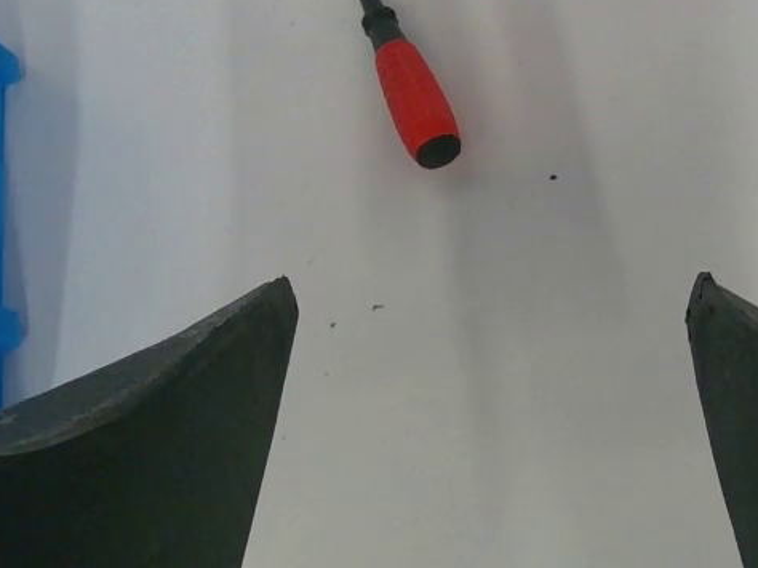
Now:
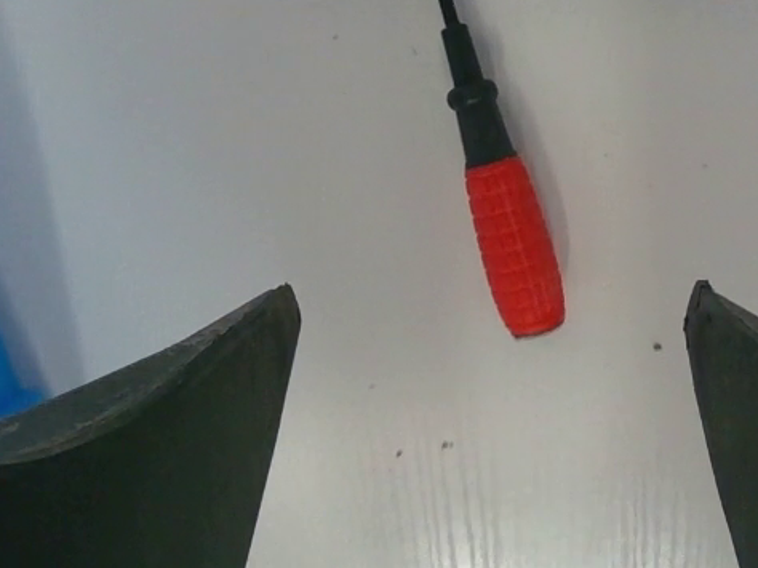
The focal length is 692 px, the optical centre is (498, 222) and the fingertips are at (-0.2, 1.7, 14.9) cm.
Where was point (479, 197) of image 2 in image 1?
[384, 65]
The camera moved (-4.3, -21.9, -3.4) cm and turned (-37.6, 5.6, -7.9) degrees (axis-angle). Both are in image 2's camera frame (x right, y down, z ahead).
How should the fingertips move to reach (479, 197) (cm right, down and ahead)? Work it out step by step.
Match in image 1: (384, 65)
Lens distortion: small
With the camera's turn undone = (384, 65) rotated by (37.6, -5.6, 7.9) degrees = (307, -665)
Parallax in y = -665 - 197 = -862 px
Pixels from centre = -665 - 222 = -887 px
Depth = (focal length * move down - pixels from centre * move ahead) / parallax = (692 * (-21.9) - (-887) * (-3.4)) / (-862) = (-15154.8 - 3015.8) / (-862) = -18170.6 / (-862) = 21.1 cm
Right of the camera = (x - centre x) * depth / focal length = (479 - 498) * 21.1 / 692 = -0.6 cm
Down from the camera = (y - centre y) * depth / focal length = (197 - 222) * 21.1 / 692 = -0.8 cm
Offset = (right, down, depth) - fingertips = (-0.6, -0.8, 21.1) - (-0.2, 1.7, 14.9) = (-0.4, -2.5, 6.2) cm
Between the fingers? no
